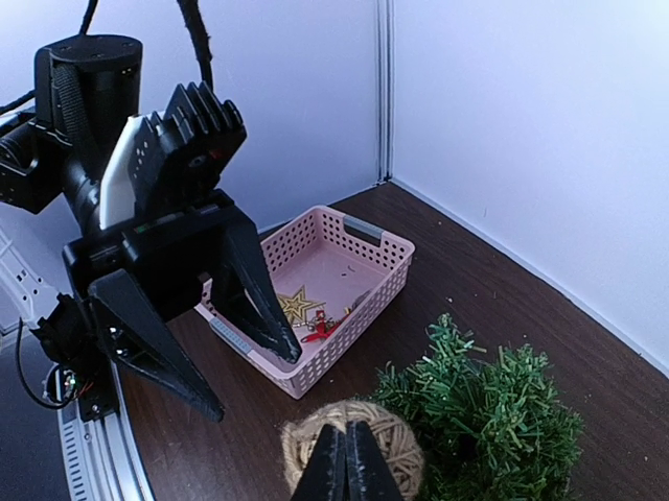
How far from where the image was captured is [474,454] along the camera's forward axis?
0.526 feet

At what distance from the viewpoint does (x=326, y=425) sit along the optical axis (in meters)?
0.087

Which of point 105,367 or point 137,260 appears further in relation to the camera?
point 105,367

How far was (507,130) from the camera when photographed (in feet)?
1.860

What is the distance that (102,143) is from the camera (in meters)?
0.165

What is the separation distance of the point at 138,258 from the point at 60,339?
1.252 ft

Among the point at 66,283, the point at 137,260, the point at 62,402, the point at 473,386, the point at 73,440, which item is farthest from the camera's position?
the point at 66,283

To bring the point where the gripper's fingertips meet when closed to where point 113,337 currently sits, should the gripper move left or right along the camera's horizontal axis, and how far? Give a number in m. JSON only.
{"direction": "left", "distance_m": 0.114}

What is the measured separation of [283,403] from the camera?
437 millimetres

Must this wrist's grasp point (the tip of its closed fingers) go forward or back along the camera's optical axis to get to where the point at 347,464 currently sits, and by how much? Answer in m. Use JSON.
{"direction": "back", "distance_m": 0.021}

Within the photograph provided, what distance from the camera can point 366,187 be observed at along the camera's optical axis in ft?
3.008

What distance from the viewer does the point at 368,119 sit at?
2.652ft

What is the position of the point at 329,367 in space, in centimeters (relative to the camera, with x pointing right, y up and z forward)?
(-1.4, -16.8, 47.9)

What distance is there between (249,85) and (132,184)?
0.560 m

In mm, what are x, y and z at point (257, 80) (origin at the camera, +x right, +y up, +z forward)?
(-155, 318, 610)

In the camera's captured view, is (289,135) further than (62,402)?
Yes

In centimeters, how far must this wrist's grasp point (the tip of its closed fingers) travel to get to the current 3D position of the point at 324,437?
1.5

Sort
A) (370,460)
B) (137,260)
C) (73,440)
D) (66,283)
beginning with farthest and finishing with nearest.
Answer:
(66,283)
(73,440)
(137,260)
(370,460)

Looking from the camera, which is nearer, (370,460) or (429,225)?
(370,460)

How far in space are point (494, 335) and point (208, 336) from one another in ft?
1.470

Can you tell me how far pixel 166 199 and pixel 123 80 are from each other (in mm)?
85

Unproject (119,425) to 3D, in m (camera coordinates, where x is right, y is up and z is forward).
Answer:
(-0.314, -0.253, 0.395)

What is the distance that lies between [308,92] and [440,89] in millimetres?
272

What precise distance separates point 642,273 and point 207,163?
2.033ft

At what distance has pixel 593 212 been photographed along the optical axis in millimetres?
477

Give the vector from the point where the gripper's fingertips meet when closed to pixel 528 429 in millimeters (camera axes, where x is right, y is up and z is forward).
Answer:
(88, -32, 45)

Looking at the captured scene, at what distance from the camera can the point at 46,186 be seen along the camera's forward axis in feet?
0.606
